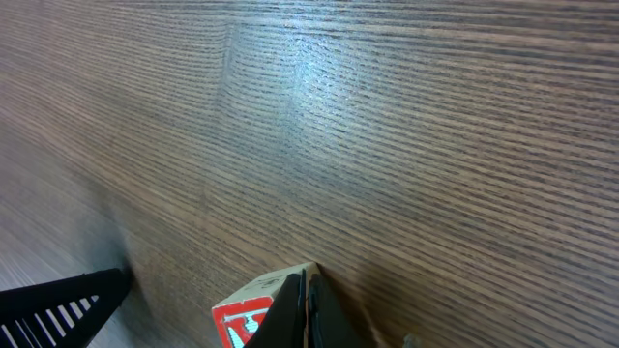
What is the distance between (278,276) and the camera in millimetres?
118

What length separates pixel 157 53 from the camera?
0.151 m

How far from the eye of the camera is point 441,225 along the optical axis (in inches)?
3.82

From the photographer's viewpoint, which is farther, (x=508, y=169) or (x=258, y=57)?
(x=258, y=57)

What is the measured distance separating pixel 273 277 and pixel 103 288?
115 mm

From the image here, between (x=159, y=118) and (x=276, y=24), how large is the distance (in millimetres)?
78

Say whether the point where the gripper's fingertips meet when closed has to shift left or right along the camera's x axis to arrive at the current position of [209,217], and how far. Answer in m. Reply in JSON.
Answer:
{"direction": "left", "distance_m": 0.045}

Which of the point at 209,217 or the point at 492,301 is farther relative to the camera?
the point at 209,217

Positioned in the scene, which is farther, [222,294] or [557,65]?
[222,294]

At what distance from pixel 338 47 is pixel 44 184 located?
9.42 inches

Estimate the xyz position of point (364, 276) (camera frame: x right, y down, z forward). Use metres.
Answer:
(0.020, 0.037, 0.111)

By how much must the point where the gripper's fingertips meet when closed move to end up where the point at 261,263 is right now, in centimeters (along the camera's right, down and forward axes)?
(-1.9, 0.4, 3.9)

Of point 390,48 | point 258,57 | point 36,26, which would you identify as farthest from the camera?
point 36,26

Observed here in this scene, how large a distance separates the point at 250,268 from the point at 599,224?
0.118 meters

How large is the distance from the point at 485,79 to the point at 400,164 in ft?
0.110

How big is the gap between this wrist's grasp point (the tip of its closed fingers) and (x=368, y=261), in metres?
0.027

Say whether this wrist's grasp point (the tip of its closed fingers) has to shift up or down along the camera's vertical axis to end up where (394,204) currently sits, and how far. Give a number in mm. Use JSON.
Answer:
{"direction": "up", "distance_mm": 24}

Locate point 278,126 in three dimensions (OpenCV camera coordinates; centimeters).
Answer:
(-1.1, -1.8, 12.2)

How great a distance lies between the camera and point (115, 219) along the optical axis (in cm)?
18.5

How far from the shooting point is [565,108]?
0.079 m

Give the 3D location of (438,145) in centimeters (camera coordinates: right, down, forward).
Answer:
(4.0, -0.8, 9.5)

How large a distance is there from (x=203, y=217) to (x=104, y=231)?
0.294 ft

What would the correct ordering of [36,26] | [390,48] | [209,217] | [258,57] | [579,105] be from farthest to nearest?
[36,26] → [209,217] → [258,57] → [390,48] → [579,105]

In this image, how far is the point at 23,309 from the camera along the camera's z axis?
15.0cm

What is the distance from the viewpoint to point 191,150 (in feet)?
0.483

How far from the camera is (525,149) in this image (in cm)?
8.4

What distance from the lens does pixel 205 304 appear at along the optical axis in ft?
0.507
